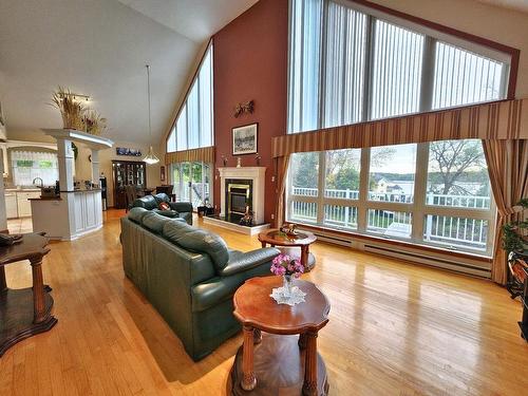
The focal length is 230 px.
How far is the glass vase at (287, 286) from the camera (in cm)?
148.1
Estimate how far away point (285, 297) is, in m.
1.461
